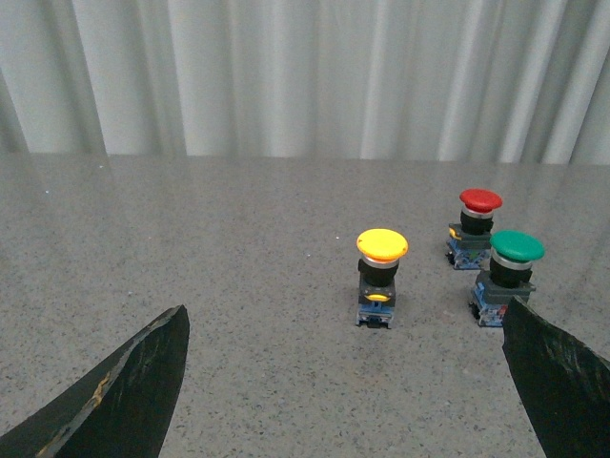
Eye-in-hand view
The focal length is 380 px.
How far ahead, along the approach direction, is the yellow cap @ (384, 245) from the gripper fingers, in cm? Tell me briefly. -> Roughly 16.6cm ahead of the tips.
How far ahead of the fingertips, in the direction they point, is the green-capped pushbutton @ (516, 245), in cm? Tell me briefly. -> 16.3cm or so.
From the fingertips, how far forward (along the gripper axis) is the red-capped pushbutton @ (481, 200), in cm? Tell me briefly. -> Around 24.4cm to go.
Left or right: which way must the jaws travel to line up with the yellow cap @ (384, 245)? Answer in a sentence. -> It's right for the yellow cap @ (384, 245).
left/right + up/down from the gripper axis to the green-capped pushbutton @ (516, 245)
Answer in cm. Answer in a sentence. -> Move the gripper 14.9cm right and 7.9cm down.
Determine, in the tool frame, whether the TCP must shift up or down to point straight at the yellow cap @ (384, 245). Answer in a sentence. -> Shift down.
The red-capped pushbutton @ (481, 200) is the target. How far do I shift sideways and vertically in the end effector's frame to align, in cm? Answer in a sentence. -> Move the gripper 15.7cm right and 8.0cm down.
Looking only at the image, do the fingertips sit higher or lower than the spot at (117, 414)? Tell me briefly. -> In the image, the fingertips appear higher than the spot at (117, 414).
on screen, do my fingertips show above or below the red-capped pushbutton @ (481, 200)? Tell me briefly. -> In the camera image, the fingertips are below the red-capped pushbutton @ (481, 200).
